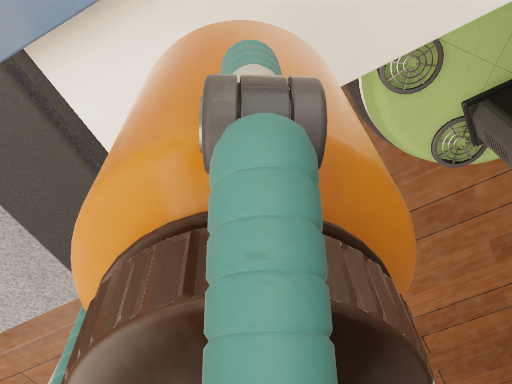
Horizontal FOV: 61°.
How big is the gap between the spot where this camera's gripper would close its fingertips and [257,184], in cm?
8.4

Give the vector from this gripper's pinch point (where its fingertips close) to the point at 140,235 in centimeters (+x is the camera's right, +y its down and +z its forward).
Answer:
(-2.1, -0.5, -3.9)

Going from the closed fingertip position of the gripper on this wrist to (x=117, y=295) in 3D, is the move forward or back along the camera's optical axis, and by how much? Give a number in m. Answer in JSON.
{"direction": "back", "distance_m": 0.055}

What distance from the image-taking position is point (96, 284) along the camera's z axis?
102mm

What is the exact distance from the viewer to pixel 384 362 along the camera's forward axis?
7.4cm

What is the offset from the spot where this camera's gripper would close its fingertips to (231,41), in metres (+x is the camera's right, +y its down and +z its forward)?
(-0.005, -0.064, 0.015)

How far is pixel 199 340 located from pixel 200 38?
0.387ft

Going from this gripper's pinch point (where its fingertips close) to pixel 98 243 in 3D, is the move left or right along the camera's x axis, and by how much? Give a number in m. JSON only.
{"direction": "left", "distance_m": 0.032}

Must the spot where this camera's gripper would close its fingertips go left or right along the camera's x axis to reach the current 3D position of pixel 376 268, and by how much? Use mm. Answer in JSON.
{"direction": "right", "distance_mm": 26}

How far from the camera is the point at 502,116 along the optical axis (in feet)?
2.945

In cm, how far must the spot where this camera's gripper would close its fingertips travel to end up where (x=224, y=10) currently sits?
20.7

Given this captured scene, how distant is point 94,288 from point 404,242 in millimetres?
74

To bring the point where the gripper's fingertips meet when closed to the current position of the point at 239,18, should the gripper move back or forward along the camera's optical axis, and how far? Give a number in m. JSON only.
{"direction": "forward", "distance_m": 0.160}

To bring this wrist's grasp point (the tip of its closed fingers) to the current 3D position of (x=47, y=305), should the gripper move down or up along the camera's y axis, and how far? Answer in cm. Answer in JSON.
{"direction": "down", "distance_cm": 19.6}

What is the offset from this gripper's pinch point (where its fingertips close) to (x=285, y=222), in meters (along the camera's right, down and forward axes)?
(0.006, -0.011, -0.084)

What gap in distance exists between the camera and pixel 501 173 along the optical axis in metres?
1.383

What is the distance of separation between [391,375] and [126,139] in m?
0.078

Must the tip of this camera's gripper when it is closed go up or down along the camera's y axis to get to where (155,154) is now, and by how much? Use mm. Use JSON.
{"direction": "up", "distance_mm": 22}

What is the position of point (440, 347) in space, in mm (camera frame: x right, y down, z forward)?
(780, 658, 1854)

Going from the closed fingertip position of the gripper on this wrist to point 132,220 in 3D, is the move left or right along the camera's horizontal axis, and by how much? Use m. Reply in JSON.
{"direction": "left", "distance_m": 0.023}
